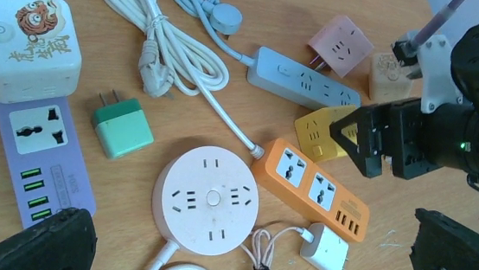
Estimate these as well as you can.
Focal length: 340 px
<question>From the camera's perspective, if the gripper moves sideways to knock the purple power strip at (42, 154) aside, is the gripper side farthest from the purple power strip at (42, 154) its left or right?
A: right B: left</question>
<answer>A</answer>
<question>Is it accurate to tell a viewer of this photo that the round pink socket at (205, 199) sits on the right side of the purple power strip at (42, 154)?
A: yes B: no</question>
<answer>A</answer>
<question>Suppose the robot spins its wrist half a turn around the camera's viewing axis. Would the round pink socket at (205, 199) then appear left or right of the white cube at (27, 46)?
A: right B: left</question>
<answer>B</answer>
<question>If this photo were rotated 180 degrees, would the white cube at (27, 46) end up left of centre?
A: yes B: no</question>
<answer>B</answer>
